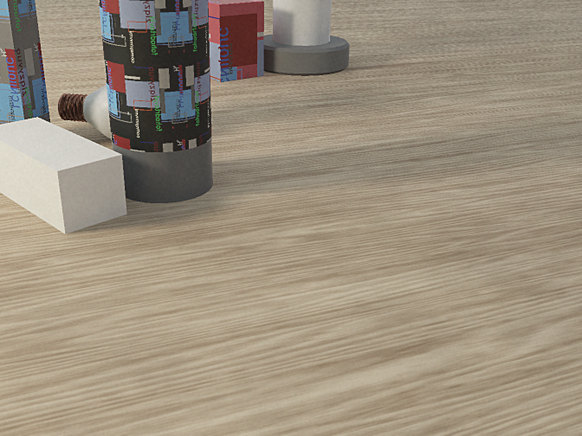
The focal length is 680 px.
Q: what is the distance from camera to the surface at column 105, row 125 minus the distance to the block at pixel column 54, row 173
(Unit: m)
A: 0.169
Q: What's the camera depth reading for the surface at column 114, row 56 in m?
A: 0.468
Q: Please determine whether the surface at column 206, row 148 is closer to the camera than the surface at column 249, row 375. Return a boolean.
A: False
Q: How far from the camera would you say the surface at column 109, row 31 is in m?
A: 0.463
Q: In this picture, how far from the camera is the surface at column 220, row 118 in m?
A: 0.709
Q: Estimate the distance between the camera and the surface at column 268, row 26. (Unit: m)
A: 1.269
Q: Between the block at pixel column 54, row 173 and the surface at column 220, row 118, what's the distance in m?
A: 0.291
